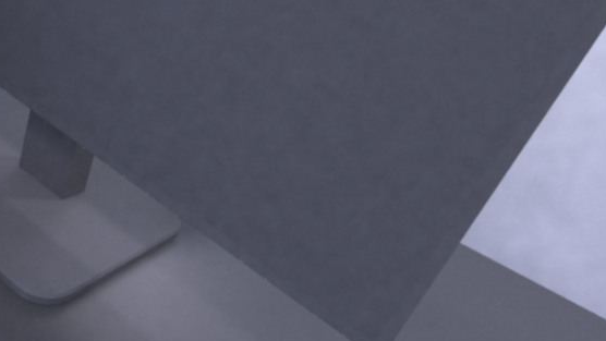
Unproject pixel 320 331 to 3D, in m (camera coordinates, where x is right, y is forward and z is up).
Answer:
(0.014, 0.495, -0.133)

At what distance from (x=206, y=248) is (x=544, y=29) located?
33.6 cm

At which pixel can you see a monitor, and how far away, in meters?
[247, 72], 0.364 meters

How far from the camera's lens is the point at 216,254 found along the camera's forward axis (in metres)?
0.52

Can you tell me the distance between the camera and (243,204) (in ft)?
1.28

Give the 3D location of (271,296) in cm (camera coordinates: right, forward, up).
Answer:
(-2.7, 50.7, -10.8)

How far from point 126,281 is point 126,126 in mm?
122

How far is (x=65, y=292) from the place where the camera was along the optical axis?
403 mm

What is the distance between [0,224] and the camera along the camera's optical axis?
43.0 centimetres

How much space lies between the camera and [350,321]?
379 mm

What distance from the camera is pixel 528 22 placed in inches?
11.50

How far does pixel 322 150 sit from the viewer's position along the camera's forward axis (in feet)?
1.17

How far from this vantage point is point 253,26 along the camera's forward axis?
35.4 centimetres
